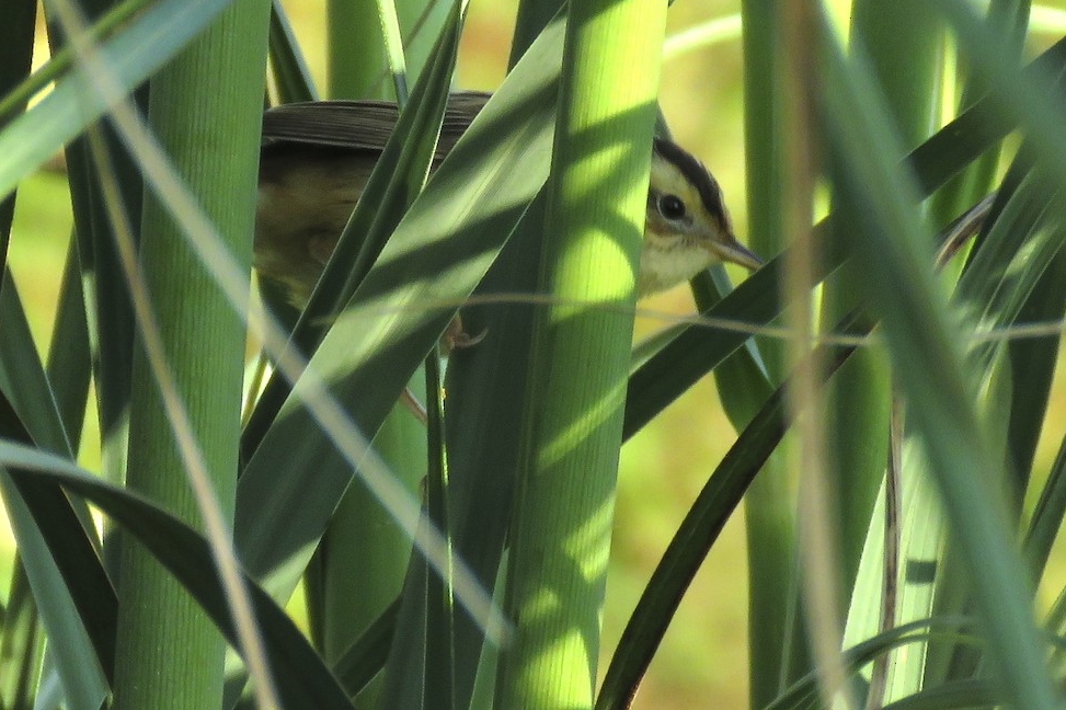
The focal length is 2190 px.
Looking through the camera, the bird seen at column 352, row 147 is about 15.5 in away.
